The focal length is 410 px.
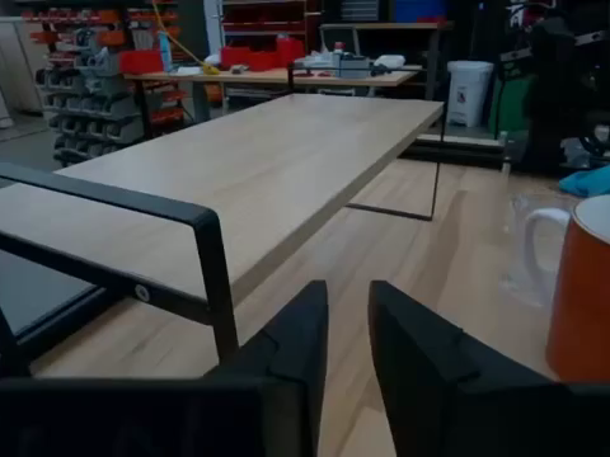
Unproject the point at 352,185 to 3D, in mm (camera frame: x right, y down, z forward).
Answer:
(29, -25, 246)

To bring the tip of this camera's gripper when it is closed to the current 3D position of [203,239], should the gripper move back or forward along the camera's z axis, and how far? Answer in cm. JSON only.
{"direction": "forward", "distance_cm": 2.4}

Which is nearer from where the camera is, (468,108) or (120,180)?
(120,180)

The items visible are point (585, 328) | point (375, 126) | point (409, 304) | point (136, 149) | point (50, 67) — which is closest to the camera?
point (409, 304)

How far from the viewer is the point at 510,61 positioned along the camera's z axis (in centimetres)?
49.5

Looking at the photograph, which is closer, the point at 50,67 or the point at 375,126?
the point at 375,126

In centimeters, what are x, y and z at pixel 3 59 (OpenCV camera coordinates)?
(-374.5, -210.6, 519.4)

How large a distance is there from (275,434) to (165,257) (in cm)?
15.0

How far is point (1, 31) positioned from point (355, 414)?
6.55 m

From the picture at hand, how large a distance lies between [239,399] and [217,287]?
0.366 feet

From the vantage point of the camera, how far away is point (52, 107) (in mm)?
3404

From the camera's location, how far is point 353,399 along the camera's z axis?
0.921 feet

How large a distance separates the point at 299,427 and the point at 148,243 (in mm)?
153

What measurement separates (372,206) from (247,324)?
11.21 inches

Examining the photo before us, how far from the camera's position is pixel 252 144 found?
327 millimetres

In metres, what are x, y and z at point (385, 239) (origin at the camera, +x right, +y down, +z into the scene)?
(0.096, 0.013, 0.487)

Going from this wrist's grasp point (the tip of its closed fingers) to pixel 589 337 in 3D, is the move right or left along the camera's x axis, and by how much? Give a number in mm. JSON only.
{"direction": "right", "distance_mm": 170}

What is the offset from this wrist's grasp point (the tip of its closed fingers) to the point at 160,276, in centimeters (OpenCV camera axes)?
(-7.0, -0.1, 5.3)

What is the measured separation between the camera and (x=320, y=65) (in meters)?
2.73

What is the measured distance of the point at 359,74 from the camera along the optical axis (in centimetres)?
243.8

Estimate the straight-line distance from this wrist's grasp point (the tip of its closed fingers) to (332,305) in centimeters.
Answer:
27.1

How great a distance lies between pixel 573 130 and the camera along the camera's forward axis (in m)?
0.62

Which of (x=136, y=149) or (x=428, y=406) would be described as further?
(x=136, y=149)

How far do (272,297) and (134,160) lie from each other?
173mm

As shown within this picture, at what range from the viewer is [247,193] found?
236 mm

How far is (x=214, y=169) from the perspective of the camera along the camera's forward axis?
275 mm

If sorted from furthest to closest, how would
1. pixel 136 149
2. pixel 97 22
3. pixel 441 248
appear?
pixel 97 22
pixel 441 248
pixel 136 149
